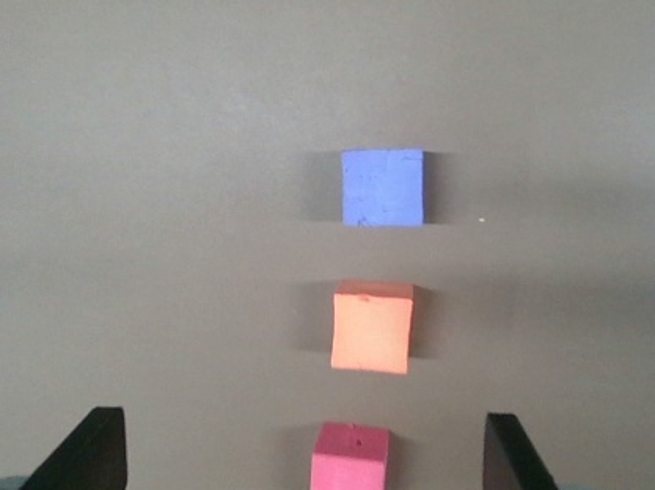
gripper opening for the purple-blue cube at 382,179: 6.1 cm.
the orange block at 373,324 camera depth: 48.0 cm.
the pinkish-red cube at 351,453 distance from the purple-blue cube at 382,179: 22.9 cm.
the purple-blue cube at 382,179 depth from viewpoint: 46.2 cm.
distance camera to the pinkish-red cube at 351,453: 50.4 cm.
